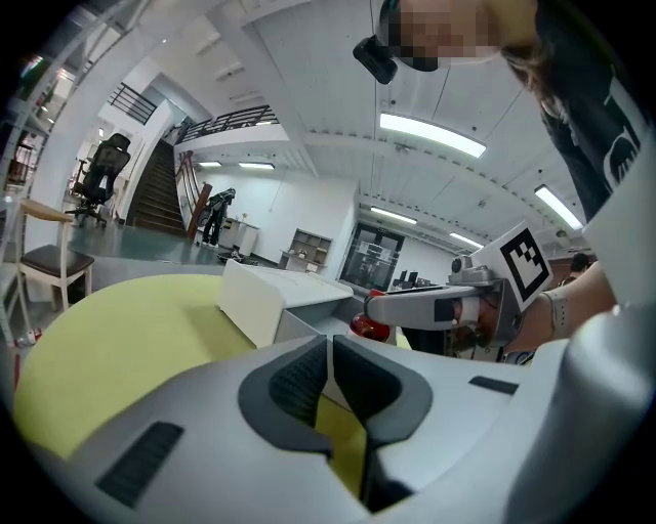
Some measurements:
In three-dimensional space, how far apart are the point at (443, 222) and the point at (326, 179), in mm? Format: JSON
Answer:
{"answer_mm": 3311}
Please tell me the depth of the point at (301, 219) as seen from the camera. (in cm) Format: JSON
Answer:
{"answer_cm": 354.1}
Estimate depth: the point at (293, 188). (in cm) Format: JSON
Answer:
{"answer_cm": 364.4}
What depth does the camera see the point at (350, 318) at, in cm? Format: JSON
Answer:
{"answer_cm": 35.4}
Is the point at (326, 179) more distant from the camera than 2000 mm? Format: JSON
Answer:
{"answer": true}
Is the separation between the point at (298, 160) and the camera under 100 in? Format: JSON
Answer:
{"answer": false}
